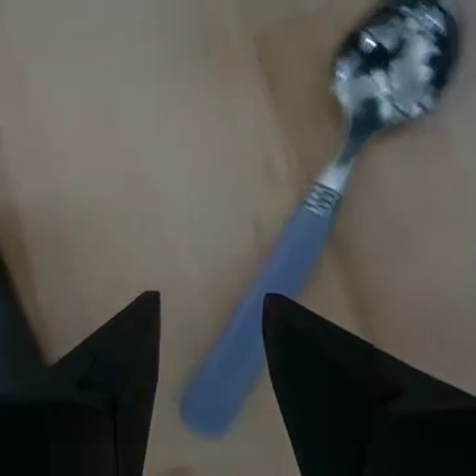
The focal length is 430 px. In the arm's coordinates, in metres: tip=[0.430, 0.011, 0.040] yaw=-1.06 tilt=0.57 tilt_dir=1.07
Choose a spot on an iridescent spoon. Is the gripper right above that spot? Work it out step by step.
Iridescent spoon: pixel (396, 61)
Spot straight below the gripper: (246, 312)
Error right in the picture ≈ 0.050 m
Error up in the picture ≈ 0.079 m
Picture right, in the arm's axes = (cos(yaw), sin(yaw)) = (cos(-1.06), sin(-1.06)) = (0.489, -0.872)
Picture up, in the arm's axes = (-sin(yaw), cos(yaw)) = (0.872, 0.489)
Move = error right * picture right + error up * picture up = 0.050 * (0.489, -0.872) + 0.079 * (0.872, 0.489) = (0.093, -0.005) m
Target = tip + move = (0.430, 0.011) + (0.093, -0.005) = (0.523, 0.006) m
Distance to move = sqrt(0.093^2 + (-0.005)^2) = 0.093 m
Lined up (within 0.02 m)? 0.093 >= 0.02, so no
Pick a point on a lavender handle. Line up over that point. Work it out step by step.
Lavender handle: pixel (225, 377)
Spot straight below the gripper: (246, 312)
Error right in the picture ≈ -0.008 m
Error up in the picture ≈ -0.022 m
Picture right, in the arm's axes = (cos(yaw), sin(yaw)) = (cos(-1.06), sin(-1.06)) = (0.489, -0.872)
Picture up, in the arm's axes = (-sin(yaw), cos(yaw)) = (0.872, 0.489)
Move = error right * picture right + error up * picture up = -0.008 * (0.489, -0.872) + (-0.022) * (0.872, 0.489) = (-0.023, -0.004) m
Target = tip + move = (0.430, 0.011) + (-0.023, -0.004) = (0.407, 0.007) m
Distance to move = sqrt((-0.023)^2 + (-0.004)^2) = 0.023 m
Already lined up (within 0.02 m)? 0.023 >= 0.02, so no
